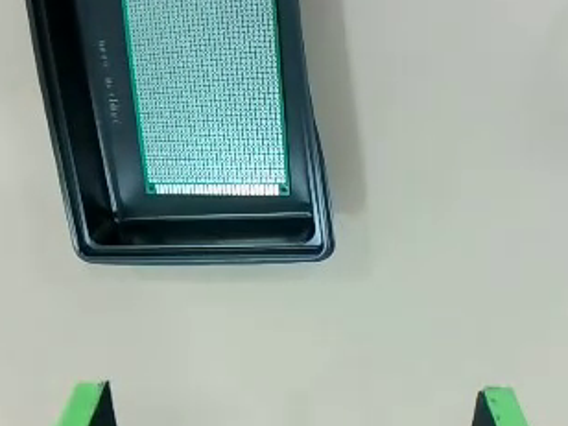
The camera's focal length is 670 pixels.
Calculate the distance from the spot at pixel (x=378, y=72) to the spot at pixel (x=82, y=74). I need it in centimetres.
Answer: 15.3 centimetres.
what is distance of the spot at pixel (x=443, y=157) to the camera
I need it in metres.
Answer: 0.306 metres.
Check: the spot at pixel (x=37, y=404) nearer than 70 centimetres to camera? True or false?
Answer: True.
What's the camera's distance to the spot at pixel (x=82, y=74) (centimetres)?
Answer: 32.9 centimetres.
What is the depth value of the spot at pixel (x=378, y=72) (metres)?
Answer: 0.299 metres.
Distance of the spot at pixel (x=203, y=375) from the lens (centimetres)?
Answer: 38.9 centimetres.
